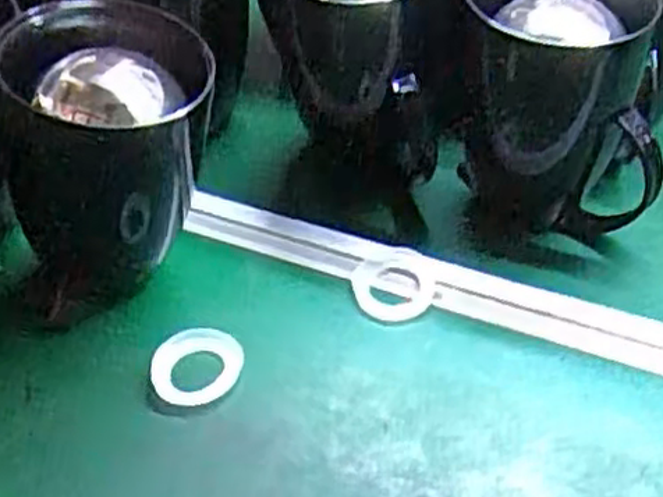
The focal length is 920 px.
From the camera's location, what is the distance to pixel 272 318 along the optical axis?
2.157 feet

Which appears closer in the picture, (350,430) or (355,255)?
(350,430)

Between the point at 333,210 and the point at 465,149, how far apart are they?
0.14 metres

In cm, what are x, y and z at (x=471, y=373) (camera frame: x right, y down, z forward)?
(9.5, 8.5, 61.8)

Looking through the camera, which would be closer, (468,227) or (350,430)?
(350,430)

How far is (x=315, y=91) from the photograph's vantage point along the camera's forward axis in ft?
2.37

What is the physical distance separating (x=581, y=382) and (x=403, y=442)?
13.2cm

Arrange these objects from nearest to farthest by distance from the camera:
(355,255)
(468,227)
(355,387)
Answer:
1. (355,387)
2. (355,255)
3. (468,227)

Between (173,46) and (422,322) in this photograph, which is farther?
(422,322)

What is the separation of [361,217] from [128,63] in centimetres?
28.4

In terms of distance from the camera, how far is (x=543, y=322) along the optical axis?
654 mm

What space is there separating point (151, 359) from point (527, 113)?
324 mm

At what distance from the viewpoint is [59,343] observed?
2.071 ft

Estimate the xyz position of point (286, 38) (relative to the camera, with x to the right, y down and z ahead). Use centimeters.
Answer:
(-3.3, -15.6, 68.2)

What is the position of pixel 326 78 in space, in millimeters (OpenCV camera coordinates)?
(-4, -132, 710)

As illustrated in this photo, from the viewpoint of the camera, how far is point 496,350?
638 millimetres

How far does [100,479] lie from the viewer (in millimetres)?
569

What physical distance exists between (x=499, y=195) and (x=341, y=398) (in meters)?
0.23

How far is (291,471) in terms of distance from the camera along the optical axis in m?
0.56

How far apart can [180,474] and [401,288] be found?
0.21 m

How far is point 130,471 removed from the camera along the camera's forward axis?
571mm

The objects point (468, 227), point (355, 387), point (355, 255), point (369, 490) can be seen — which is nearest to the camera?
point (369, 490)

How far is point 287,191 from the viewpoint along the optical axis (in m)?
0.80
